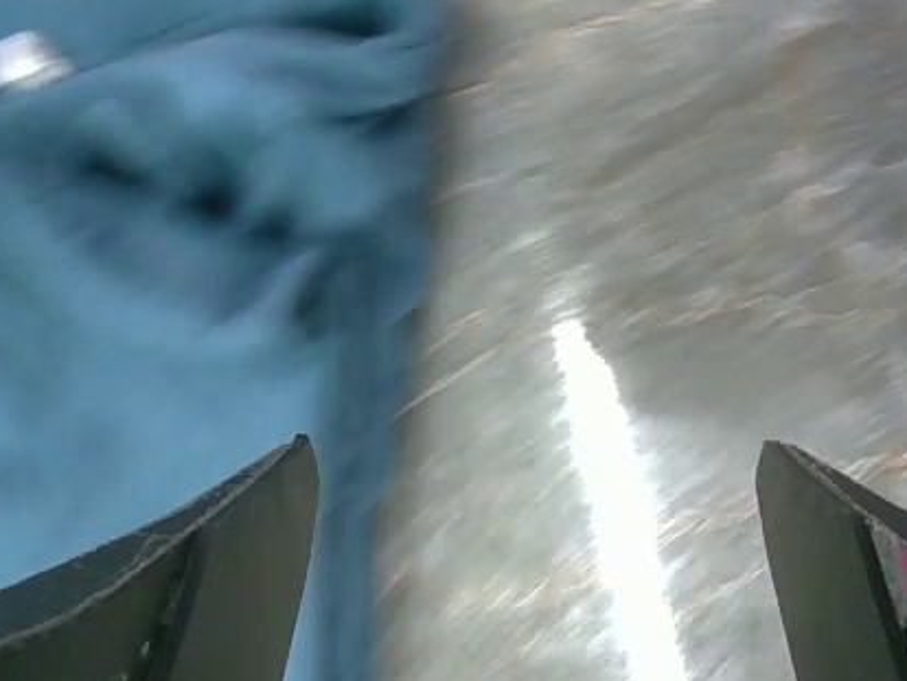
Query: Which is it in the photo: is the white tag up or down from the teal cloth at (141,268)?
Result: up
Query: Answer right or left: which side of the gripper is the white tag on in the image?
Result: left
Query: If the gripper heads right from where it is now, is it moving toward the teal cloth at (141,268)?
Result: no
